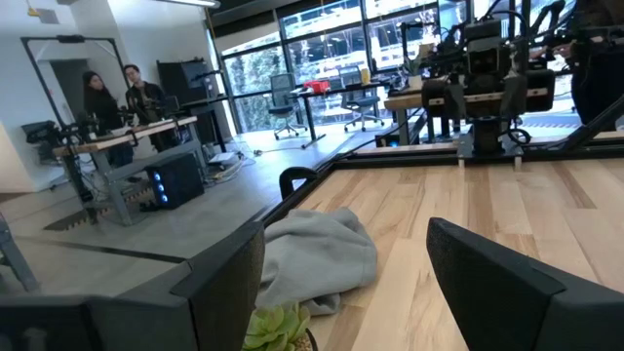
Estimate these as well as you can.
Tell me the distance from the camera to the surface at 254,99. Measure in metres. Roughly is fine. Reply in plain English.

5.7 m from the camera.

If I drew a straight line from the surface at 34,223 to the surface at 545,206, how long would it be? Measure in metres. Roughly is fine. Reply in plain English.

They're about 4.8 m apart.

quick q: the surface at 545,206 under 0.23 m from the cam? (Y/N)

N

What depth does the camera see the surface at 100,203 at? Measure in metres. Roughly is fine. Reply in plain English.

It's about 3.4 m away.

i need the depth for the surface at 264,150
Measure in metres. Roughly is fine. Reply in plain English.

The surface at 264,150 sits about 5.2 m away.

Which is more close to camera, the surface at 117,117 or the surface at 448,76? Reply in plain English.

The surface at 448,76, I think.

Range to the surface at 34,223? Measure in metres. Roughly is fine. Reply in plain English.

About 3.7 m from the camera.

